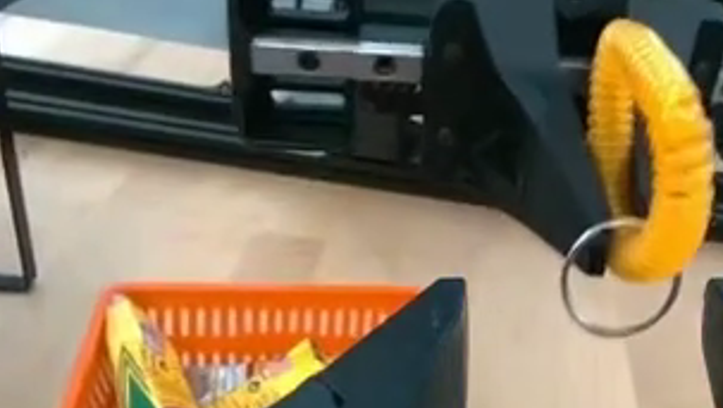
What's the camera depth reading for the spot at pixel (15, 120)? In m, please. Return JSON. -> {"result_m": 0.581}
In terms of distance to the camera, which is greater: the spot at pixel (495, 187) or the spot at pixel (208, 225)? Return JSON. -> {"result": "spot at pixel (208, 225)"}
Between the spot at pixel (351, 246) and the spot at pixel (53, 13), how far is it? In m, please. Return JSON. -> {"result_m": 2.629}
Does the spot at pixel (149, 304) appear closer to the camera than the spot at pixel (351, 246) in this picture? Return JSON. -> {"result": true}
